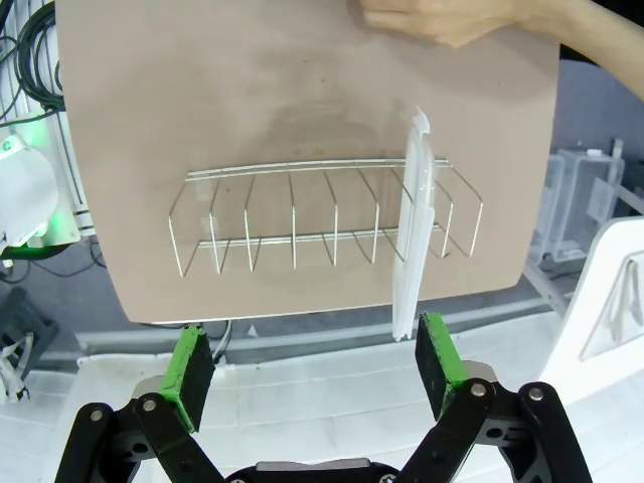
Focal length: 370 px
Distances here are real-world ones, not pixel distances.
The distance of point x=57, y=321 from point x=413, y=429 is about 189 centimetres.
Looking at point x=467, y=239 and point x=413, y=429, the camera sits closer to point x=467, y=239.
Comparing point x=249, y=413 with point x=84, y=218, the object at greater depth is point x=249, y=413.
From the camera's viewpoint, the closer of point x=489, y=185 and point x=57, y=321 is point x=489, y=185.
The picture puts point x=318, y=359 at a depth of 175 centimetres.
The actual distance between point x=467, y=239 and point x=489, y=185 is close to 8 centimetres.
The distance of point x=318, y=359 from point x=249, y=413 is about 44 centimetres.
